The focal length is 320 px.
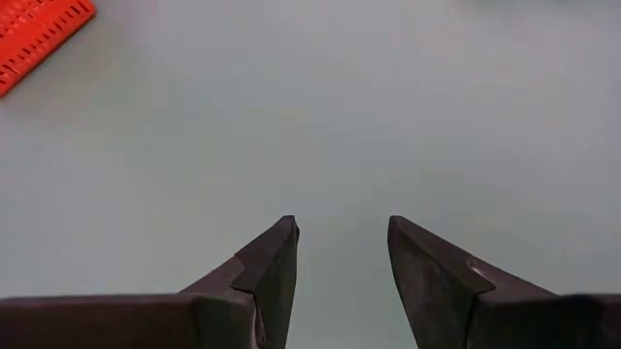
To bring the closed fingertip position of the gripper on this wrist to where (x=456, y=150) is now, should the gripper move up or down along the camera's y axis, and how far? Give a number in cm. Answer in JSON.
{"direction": "up", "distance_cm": 3.5}

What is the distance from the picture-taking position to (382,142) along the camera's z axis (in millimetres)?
190

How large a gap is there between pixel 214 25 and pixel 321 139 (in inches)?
5.35

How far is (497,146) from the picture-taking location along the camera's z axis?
0.177 metres

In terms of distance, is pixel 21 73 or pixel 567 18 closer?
pixel 567 18

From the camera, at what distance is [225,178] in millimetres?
202

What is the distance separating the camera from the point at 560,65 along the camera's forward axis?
18.4cm

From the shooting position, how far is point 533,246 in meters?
0.159

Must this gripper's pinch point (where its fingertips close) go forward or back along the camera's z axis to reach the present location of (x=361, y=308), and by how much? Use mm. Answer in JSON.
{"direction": "forward", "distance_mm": 56}

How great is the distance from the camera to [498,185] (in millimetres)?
171

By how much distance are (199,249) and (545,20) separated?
0.843ft

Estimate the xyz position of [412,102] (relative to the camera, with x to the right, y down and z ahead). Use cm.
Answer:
(6.2, -4.7, 19.4)

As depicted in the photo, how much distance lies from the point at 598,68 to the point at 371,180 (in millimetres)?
147

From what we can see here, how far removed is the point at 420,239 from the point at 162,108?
8.43 inches

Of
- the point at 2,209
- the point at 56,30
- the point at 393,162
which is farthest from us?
the point at 56,30

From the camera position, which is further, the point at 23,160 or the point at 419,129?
the point at 23,160

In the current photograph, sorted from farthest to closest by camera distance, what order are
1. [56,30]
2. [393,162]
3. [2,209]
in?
[56,30] → [2,209] → [393,162]

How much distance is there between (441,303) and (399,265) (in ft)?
0.079

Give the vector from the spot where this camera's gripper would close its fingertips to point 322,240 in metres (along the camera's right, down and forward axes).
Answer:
(-0.005, 0.017, 0.070)

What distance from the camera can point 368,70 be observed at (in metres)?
0.207

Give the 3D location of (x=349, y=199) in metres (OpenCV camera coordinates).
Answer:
(0.021, 0.013, 0.183)

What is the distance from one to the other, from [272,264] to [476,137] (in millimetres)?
157

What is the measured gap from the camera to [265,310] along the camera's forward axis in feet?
0.214

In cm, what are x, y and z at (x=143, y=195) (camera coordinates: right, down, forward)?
(-11.5, 1.2, 21.1)

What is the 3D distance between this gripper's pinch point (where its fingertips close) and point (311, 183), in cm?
8.3

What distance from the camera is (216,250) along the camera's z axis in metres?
0.189
